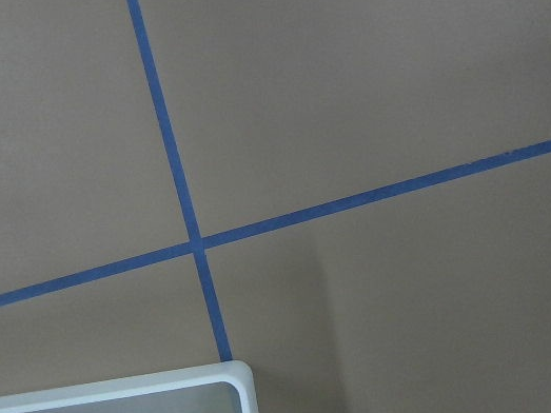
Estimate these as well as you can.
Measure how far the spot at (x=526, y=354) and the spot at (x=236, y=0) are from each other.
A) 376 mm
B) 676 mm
A)
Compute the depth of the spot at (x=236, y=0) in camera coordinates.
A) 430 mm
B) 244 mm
A)
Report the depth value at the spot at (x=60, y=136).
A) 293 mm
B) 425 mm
B)
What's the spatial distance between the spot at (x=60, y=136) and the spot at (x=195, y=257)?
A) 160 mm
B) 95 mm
A)
